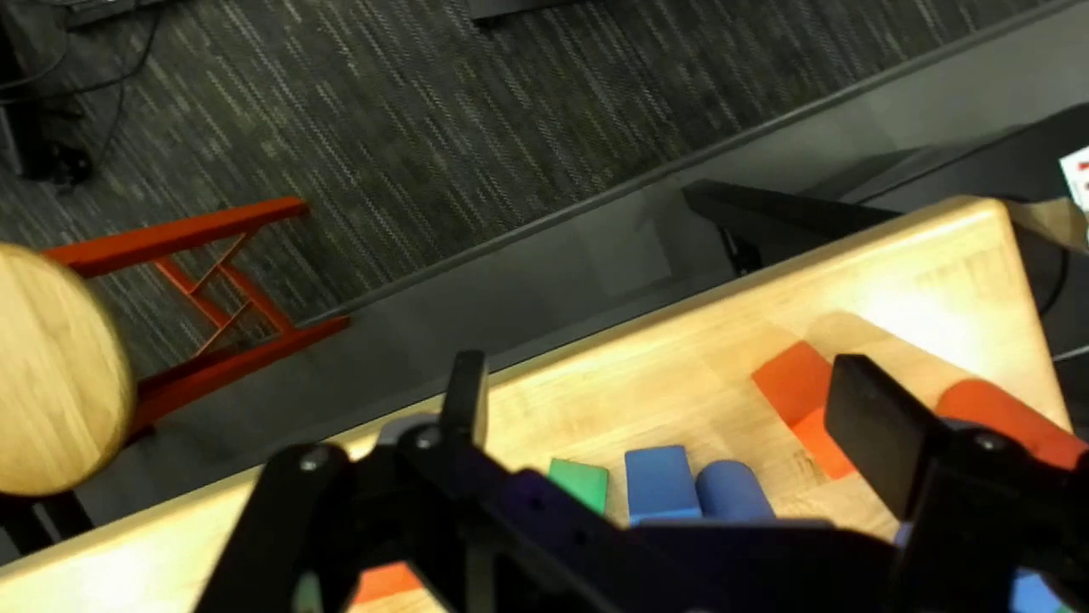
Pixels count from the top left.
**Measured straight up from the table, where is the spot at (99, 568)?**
It's 0 millimeters up.

